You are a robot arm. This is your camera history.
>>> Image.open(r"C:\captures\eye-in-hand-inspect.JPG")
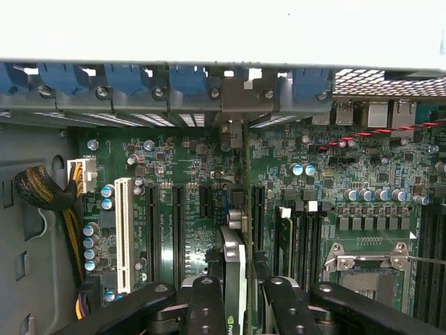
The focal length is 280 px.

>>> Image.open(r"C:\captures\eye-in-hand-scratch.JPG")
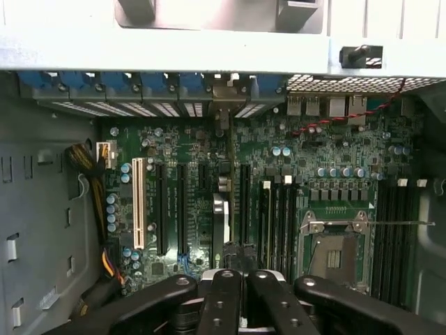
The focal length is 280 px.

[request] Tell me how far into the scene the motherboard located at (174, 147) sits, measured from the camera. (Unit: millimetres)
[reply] 268mm
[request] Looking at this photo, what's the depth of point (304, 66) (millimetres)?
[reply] 119mm
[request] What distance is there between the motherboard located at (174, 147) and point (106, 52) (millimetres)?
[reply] 158mm
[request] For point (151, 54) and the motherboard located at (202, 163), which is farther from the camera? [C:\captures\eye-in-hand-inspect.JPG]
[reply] the motherboard located at (202, 163)
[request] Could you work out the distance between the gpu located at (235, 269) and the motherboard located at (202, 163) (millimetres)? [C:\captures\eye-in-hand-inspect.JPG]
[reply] 97mm
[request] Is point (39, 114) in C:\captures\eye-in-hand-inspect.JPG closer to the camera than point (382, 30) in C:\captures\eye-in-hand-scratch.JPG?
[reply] yep
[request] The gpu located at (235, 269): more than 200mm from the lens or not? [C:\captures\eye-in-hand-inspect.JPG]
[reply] nope
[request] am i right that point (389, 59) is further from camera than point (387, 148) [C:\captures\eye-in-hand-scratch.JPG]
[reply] nope
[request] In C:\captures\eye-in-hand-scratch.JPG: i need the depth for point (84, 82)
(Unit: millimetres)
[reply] 144mm
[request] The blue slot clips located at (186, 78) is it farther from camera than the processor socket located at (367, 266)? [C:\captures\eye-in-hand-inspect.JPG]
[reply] nope
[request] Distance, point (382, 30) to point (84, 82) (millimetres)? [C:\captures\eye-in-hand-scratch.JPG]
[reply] 303mm
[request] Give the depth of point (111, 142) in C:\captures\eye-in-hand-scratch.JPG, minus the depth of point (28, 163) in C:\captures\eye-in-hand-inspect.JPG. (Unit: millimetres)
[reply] 90mm
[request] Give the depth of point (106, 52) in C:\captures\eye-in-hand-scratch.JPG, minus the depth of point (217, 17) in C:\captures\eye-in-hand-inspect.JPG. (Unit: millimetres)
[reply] 53mm
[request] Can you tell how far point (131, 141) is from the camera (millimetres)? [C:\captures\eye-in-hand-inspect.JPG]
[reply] 210mm
